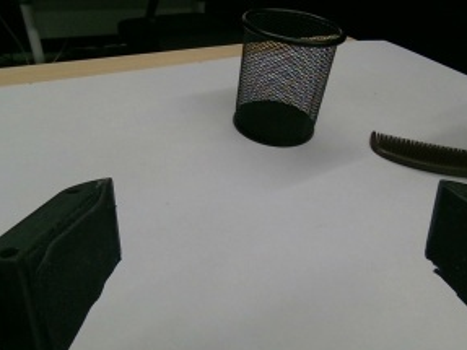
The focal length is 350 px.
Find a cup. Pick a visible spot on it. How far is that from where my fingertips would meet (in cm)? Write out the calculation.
Where the fingertips would meet: at (281, 201), depth ≈ 11.2 cm
Cup: at (282, 62), depth ≈ 28.2 cm
Ahead = object depth − fingertip depth = 28.2 − 11.2 = 17.0 cm
Right of the fingertips ≈ 1.6 cm
Down from the fingertips ≈ -10.8 cm
Straight-line distance = √(ahead² + right² + down²) = √(17.0² + 1.6² + (-10.8)²) = 20.2 cm
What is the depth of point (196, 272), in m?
0.215
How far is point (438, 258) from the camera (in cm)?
9.5
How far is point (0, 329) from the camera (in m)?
0.063
